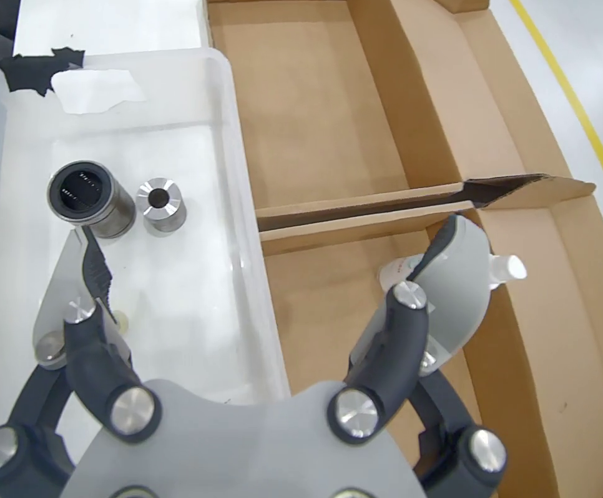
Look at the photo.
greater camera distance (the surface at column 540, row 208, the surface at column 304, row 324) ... The surface at column 540, row 208.
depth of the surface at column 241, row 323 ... 287 millimeters.
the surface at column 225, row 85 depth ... 218 millimeters.
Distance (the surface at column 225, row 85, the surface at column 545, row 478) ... 421 millimeters.
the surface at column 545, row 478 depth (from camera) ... 274 millimeters.
